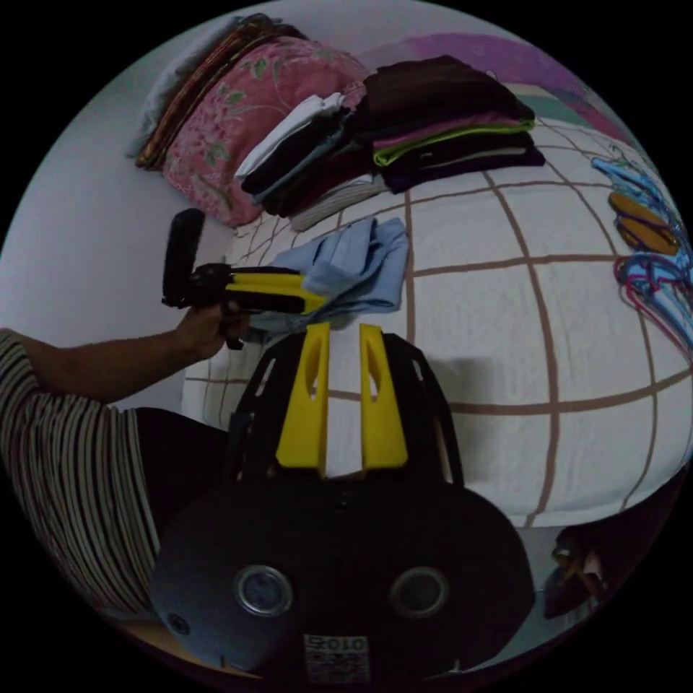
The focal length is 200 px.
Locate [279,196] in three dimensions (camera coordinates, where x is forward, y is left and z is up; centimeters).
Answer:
(50.9, 22.0, 49.9)

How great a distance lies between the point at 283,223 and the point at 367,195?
51.1cm

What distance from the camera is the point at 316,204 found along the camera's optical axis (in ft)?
1.843

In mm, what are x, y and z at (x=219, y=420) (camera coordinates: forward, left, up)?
(657, 486, -248)

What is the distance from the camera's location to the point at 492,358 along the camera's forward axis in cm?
25.6

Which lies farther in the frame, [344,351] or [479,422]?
[344,351]

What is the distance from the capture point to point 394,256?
387 mm

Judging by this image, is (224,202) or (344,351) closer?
(344,351)

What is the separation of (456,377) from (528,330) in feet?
0.440

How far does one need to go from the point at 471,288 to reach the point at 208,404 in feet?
3.217

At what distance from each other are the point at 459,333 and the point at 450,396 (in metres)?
0.101

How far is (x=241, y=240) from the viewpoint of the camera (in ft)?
3.638

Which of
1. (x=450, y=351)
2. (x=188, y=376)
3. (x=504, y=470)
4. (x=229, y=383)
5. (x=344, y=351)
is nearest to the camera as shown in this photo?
(x=504, y=470)

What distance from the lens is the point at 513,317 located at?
0.812 feet

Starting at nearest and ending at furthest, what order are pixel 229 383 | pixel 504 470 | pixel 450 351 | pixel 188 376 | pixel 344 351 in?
1. pixel 504 470
2. pixel 450 351
3. pixel 344 351
4. pixel 229 383
5. pixel 188 376

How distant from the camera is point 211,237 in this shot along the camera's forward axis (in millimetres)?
994

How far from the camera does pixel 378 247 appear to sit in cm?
40.7

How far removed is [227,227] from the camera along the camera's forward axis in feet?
3.499

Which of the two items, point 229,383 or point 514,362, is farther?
point 229,383

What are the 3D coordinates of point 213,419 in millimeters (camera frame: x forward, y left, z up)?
(696, 548, -264)

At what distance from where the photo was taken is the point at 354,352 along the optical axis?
0.399 m

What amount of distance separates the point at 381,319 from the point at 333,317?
116 mm

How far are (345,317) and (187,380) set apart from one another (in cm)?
101.8
